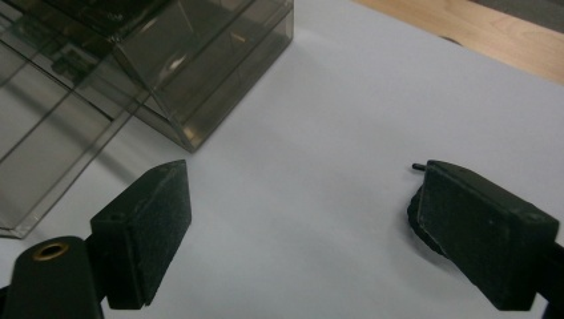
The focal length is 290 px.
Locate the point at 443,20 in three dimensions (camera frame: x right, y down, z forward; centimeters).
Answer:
(15.8, -13.5, 27.9)

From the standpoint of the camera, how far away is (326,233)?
0.18 metres

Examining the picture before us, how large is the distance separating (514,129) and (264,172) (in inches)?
7.31

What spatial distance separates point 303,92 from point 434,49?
0.391ft

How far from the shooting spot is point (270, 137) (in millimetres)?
215

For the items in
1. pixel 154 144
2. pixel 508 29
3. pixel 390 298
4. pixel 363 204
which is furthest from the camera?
pixel 508 29

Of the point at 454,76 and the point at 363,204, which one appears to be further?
the point at 454,76

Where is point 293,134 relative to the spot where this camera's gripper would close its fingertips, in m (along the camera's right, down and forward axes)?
(0.000, -0.025, 0.102)

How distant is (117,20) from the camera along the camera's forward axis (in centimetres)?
12.4

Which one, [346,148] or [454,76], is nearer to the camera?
[346,148]

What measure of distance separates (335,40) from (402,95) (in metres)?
0.08

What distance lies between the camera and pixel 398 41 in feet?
0.81

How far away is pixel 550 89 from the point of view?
0.733 ft

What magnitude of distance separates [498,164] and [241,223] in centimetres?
18.2

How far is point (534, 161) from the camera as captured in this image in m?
0.20

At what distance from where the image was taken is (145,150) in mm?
213

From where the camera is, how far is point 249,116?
0.22 metres

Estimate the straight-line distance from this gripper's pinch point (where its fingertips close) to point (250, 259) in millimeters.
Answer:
92

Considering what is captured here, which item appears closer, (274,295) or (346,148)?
(274,295)

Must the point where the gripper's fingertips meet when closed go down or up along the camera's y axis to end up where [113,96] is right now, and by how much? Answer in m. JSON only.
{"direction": "up", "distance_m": 0.036}

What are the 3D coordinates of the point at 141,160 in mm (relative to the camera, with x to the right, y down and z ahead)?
(-102, 1, 210)

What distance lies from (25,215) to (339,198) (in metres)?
0.17

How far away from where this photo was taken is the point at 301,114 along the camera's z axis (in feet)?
0.73

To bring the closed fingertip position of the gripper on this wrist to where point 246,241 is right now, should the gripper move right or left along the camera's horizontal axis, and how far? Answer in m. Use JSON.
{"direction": "left", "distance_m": 0.031}

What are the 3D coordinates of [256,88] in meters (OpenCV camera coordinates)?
(-0.020, -0.057, 0.233)

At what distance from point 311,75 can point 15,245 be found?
241 mm

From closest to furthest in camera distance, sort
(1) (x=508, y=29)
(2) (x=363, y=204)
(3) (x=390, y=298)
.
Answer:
(3) (x=390, y=298) → (2) (x=363, y=204) → (1) (x=508, y=29)
